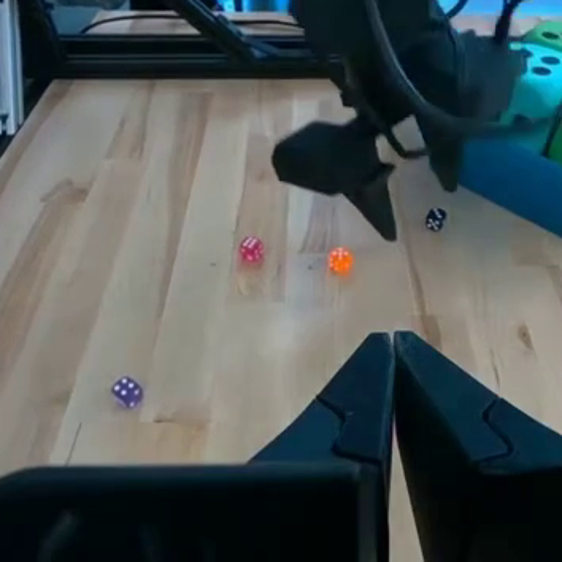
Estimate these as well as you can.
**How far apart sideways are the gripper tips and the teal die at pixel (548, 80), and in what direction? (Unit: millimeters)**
With respect to the gripper tips, the lateral displacement of the teal die at pixel (548, 80) is 157 millimeters to the right.

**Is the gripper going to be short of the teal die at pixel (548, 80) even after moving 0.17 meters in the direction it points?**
yes

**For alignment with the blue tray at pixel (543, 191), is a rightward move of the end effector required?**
yes

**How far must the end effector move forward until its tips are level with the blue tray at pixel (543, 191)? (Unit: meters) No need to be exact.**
The approach-axis offset between the TCP and the blue tray at pixel (543, 191) is 0.32 meters.

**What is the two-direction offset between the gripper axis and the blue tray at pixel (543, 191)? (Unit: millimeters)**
In gripper coordinates, pointing the fingers straight at the blue tray at pixel (543, 191) calls for a shift of 145 millimeters to the right and 30 millimeters down.

